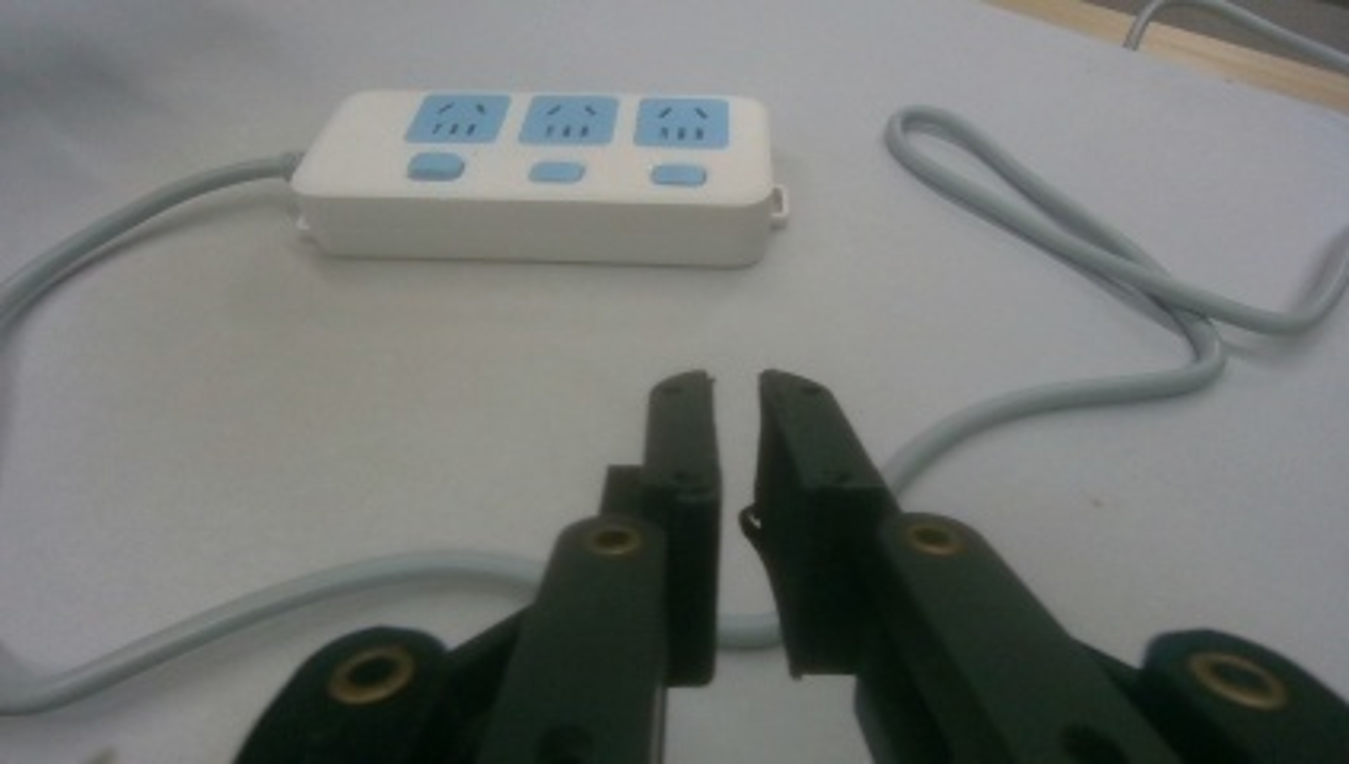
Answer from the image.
- How long do you think the white power strip is?
A: 16 centimetres
B: 8 centimetres
- A
- At what distance from the camera does the white power strip appear?
A: 69 centimetres
B: 40 centimetres
C: 23 centimetres
- C
